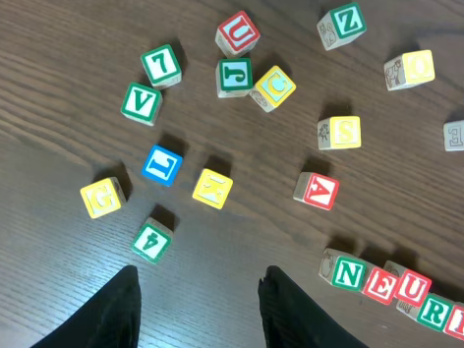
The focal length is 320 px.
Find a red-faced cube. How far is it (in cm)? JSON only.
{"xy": [238, 34], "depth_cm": 29.9}
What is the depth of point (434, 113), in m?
0.340
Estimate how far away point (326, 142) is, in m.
0.313
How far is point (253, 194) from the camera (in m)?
0.332
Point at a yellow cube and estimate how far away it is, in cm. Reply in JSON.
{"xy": [211, 191], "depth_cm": 30.0}
